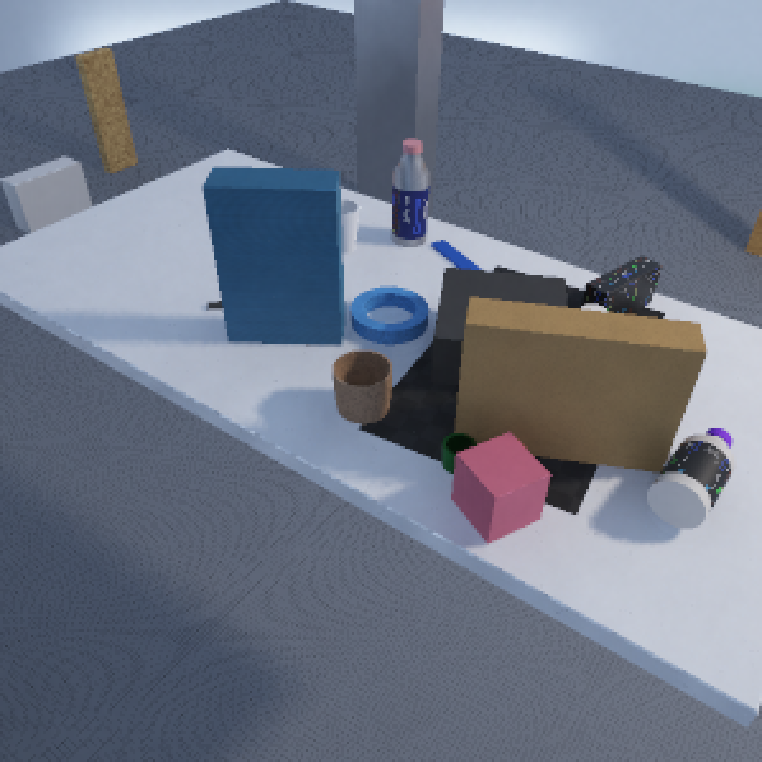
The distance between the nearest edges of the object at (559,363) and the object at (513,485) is 4 centimetres.
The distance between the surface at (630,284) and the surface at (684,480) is 37 centimetres.
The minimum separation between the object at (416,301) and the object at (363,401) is 10 centimetres.
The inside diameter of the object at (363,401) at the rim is 7 centimetres.
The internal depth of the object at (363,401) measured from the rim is 6 centimetres.
